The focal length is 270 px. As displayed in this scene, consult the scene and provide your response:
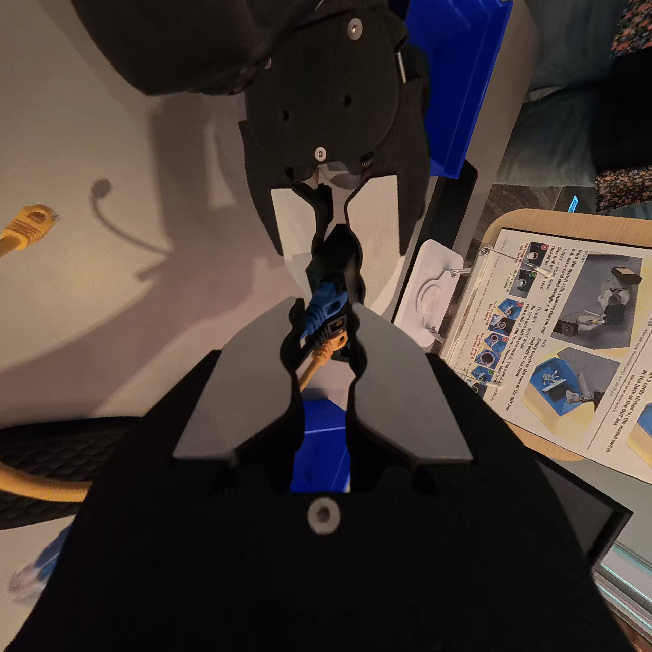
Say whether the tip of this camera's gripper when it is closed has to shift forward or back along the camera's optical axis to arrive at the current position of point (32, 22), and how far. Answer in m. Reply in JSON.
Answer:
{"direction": "forward", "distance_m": 0.079}

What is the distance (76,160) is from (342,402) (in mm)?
521

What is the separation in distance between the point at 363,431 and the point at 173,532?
0.042 meters

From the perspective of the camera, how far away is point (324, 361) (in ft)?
0.520

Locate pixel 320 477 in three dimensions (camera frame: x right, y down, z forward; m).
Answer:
(-0.011, 0.301, 0.542)

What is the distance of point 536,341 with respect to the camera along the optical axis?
0.410m

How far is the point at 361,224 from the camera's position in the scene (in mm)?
146

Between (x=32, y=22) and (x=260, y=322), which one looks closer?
(x=260, y=322)

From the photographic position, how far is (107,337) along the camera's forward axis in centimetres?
31.6

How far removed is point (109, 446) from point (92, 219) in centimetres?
26.6

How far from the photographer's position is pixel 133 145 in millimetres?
276

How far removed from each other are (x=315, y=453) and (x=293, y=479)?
0.069 metres

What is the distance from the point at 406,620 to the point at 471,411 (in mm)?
48

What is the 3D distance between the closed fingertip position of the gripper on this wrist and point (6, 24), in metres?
0.345

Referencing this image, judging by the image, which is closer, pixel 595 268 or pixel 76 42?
pixel 76 42

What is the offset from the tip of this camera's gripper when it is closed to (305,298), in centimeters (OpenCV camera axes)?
(-3.3, -3.4, 29.5)

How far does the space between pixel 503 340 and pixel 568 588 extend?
457mm

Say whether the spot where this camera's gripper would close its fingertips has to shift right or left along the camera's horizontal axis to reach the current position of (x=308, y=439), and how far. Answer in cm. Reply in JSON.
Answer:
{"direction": "left", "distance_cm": 3.5}

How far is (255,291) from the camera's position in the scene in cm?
39.4

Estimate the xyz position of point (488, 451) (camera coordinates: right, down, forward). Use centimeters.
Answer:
(3.8, 2.9, 6.4)

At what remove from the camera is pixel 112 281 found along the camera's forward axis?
30.2cm

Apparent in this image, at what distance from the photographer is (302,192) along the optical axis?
151mm

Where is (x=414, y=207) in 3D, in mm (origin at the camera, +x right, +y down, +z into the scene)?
(43, -58, 133)

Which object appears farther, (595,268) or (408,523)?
(595,268)

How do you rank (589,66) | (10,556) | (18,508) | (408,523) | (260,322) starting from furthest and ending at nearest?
1. (589,66)
2. (10,556)
3. (18,508)
4. (260,322)
5. (408,523)

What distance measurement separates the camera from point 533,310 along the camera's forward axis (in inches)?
16.15

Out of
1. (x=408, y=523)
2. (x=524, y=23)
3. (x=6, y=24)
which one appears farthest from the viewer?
(x=524, y=23)
